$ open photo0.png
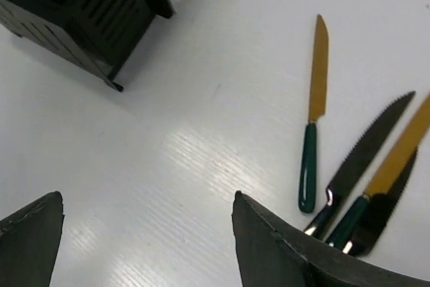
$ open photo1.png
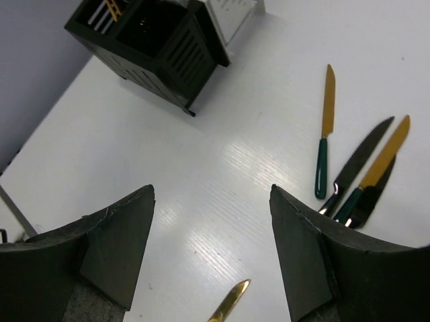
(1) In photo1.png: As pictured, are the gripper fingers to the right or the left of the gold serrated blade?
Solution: left
